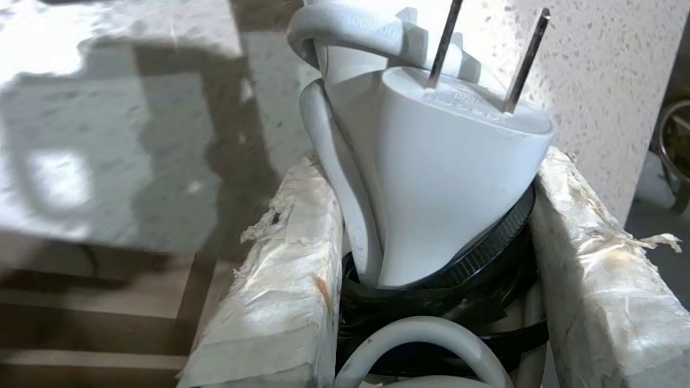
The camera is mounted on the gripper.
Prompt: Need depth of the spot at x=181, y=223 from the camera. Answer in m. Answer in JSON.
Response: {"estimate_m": 0.74}

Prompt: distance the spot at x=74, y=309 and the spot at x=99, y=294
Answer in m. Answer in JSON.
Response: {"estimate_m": 0.03}

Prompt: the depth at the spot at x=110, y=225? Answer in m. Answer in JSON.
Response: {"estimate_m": 0.69}

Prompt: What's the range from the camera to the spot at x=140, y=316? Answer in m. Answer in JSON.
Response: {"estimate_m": 0.74}

